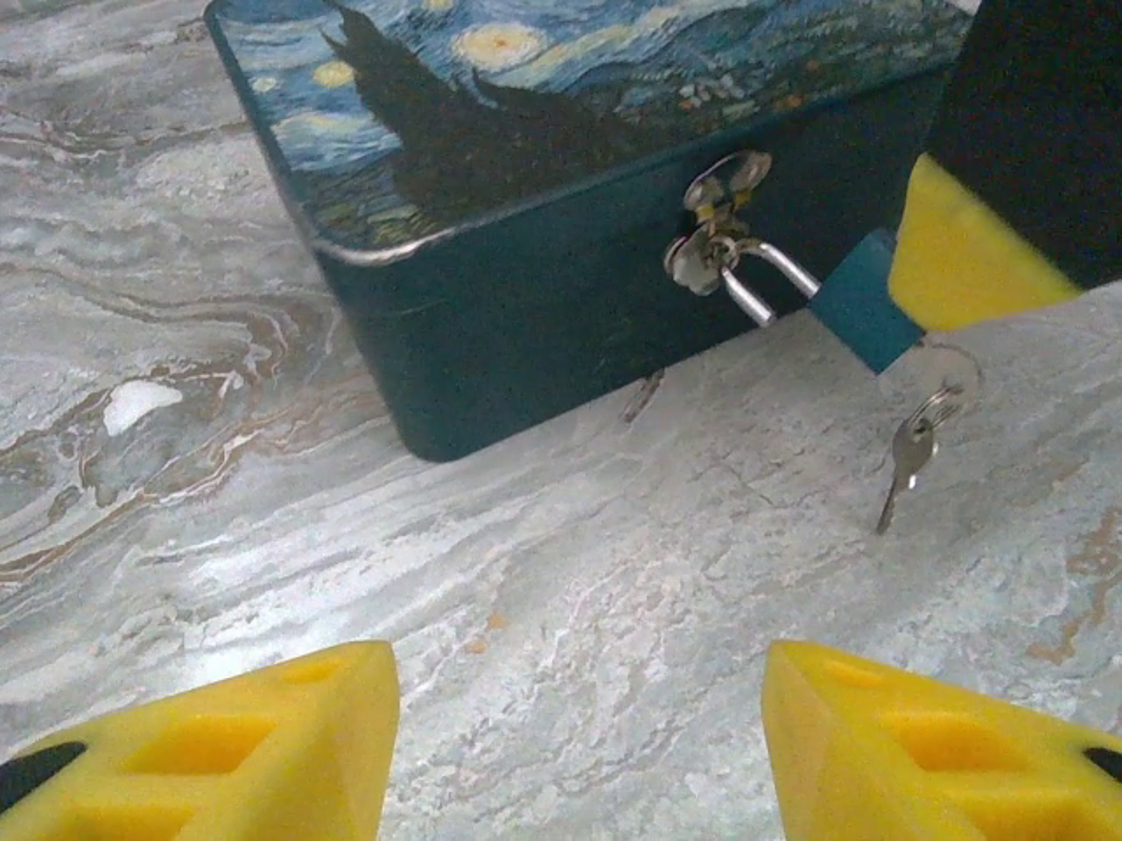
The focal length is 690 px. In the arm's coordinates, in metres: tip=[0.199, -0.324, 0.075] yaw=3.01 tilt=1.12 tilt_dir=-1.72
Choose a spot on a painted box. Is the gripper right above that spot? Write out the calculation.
Painted box: at (484, 162)
Going straight down, the gripper lands at: (561, 771)
Offset right in the image ≈ -0.017 m
Offset up in the image ≈ 0.094 m
Image right, in the arm's axes = (cos(yaw), sin(yaw)) = (cos(3.01), sin(3.01)) = (-0.991, 0.131)
Image up, in the arm's axes = (-sin(yaw), cos(yaw)) = (-0.131, -0.991)
Move = offset right × image right + offset up × image up = -0.017 × (-0.991, 0.131) + 0.094 × (-0.131, -0.991) = (0.005, -0.095) m
Target = tip + move = (0.199, -0.324) + (0.005, -0.095) = (0.204, -0.419) m
Distance to move = √(0.005² + (-0.095)²) = 0.095 m
Lined up (within 0.02 m)? 0.095 ≥ 0.02, so no
